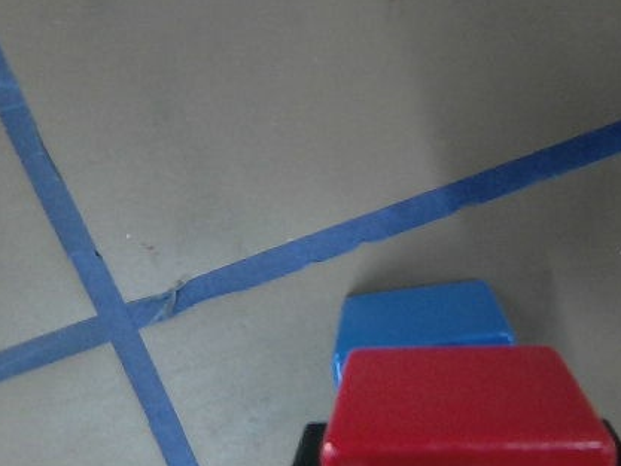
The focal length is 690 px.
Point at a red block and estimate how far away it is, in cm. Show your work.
Position in the image: (468, 454)
Edge pixels: (322, 456), (614, 456)
Size in pixels = 614 - 322 = 292 px
Real size ≈ 5.0 cm
Depth = focal length · real size / size in pixels = 690 · 5.0 / 292 = 11.8 cm
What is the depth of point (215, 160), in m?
0.223
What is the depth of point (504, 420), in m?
0.124
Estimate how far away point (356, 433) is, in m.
0.122
